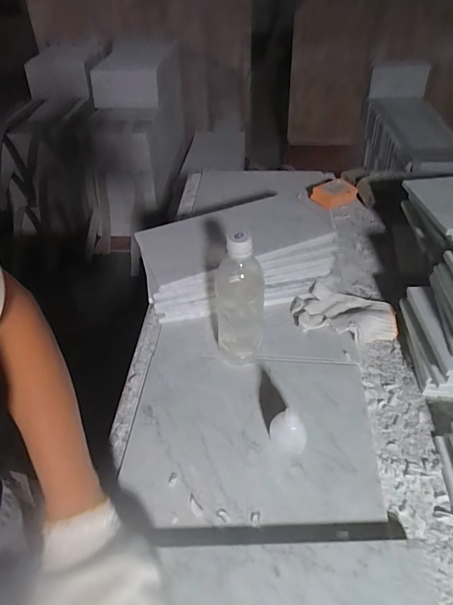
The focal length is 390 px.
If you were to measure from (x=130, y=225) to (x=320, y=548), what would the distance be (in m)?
1.66

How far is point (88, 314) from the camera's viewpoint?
2.05 metres

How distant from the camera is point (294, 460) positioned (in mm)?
469

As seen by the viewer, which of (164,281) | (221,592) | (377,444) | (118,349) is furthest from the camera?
(118,349)

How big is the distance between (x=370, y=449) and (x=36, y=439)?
375mm

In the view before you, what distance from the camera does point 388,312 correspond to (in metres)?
0.62

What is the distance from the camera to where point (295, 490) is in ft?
1.47

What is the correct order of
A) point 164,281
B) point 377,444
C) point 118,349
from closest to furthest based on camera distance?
1. point 377,444
2. point 164,281
3. point 118,349

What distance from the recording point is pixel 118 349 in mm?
2032

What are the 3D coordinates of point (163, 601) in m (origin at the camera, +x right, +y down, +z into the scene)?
(-0.056, 0.268, 0.351)

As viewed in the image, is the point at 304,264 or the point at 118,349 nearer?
the point at 304,264

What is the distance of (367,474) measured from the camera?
45.5 centimetres

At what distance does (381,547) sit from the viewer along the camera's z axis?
38.7cm

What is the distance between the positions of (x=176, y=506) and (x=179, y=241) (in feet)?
1.28

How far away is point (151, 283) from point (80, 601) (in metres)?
0.40

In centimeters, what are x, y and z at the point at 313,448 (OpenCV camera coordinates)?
(10.6, 17.8, 47.8)

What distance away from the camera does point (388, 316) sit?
61.8cm

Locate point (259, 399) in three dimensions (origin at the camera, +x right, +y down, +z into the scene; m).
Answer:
(0.045, 0.132, 0.533)

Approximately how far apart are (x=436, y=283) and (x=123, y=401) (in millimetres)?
468

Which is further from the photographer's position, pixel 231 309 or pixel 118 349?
pixel 118 349

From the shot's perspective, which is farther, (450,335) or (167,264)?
(167,264)

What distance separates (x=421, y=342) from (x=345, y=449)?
19.1 cm

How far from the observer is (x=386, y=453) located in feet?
1.58
